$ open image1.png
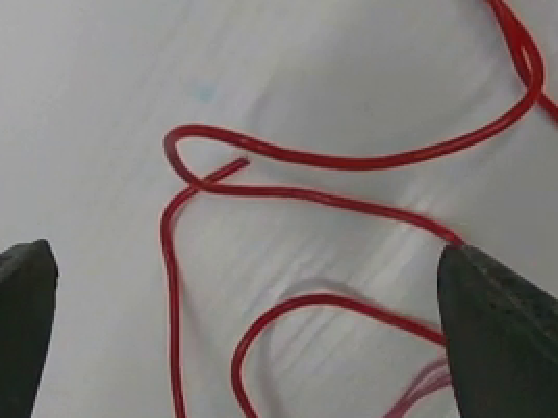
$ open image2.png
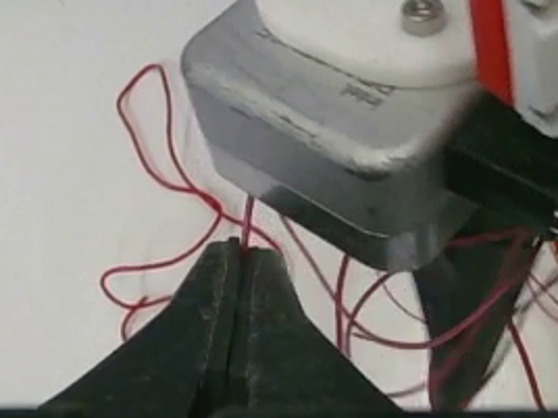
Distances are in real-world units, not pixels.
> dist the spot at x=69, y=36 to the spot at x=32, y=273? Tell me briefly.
approx 158 mm
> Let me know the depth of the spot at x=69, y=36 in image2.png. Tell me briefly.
Somewhere near 535 mm.
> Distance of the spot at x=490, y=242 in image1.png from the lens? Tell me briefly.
199 mm or so.
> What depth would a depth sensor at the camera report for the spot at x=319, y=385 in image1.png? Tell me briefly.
Estimated at 221 mm.
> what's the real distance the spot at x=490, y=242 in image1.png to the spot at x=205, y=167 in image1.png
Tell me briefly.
My estimate is 77 mm.
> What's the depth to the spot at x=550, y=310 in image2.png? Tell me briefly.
428 mm.
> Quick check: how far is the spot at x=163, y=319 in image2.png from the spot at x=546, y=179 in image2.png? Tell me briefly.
Best guess: 69 mm.
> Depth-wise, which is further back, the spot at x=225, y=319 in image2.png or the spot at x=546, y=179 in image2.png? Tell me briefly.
Looks like the spot at x=546, y=179 in image2.png.
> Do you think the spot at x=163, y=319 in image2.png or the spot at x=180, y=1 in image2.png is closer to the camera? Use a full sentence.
It looks like the spot at x=163, y=319 in image2.png is nearer.
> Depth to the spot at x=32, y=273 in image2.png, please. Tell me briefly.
That's 535 mm.
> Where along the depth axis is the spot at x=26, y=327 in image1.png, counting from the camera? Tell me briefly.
It's roughly 135 mm from the lens.
